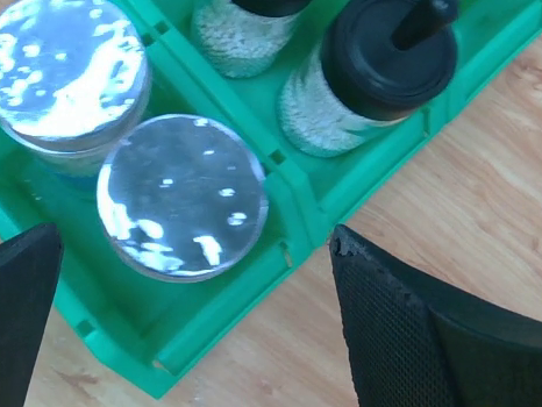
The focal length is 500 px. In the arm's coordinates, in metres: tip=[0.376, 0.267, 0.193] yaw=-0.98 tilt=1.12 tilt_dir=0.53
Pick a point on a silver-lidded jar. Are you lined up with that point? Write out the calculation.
Silver-lidded jar: pixel (62, 56)
Going straight down, the gripper lands at: (186, 239)
Error right in the picture: about -0.044 m
Error up in the picture: about 0.061 m
Picture right, in the arm's axes = (cos(yaw), sin(yaw)) = (cos(-0.98), sin(-0.98)) = (0.557, -0.830)
Picture up, in the arm's axes = (-sin(yaw), cos(yaw)) = (0.830, 0.557)
Move = error right * picture right + error up * picture up = -0.044 * (0.557, -0.830) + 0.061 * (0.830, 0.557) = (0.026, 0.070) m
Target = tip + move = (0.376, 0.267) + (0.026, 0.070) = (0.402, 0.337) m
Length of the move = sqrt(0.026^2 + 0.070^2) = 0.075 m
Lined up (within 0.02 m)? 0.075 >= 0.02, so no
